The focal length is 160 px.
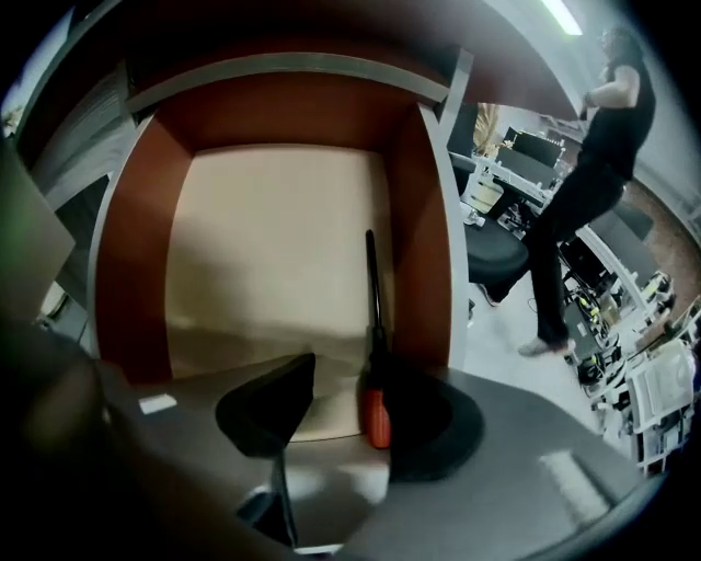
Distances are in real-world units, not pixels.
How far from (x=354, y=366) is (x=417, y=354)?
0.04 metres

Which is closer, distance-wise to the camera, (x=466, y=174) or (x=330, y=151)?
(x=330, y=151)

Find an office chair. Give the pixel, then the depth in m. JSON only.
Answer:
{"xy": [493, 258], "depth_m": 0.364}

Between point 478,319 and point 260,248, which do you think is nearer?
point 260,248

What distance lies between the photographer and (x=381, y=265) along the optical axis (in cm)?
11.6

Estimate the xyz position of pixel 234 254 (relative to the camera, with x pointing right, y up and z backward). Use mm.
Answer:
(-74, 14, -96)

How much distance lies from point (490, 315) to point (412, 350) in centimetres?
105.2

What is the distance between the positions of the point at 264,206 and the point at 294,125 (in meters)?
0.07

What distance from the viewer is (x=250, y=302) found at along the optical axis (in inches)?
3.81

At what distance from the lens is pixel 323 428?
0.10m

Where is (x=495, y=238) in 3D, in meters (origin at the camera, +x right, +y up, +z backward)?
(0.511, 0.128, -0.449)

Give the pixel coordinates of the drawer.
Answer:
(135,251)

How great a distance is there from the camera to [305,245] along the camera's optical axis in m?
0.11

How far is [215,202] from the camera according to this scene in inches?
3.69

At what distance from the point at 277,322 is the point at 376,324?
65 millimetres

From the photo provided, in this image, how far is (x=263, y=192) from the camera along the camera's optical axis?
10.2cm

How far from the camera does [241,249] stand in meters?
0.10

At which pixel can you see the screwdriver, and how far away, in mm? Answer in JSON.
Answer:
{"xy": [375, 412], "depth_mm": 103}

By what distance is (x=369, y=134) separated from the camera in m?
0.11

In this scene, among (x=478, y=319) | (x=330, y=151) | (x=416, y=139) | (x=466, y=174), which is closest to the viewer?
(x=416, y=139)
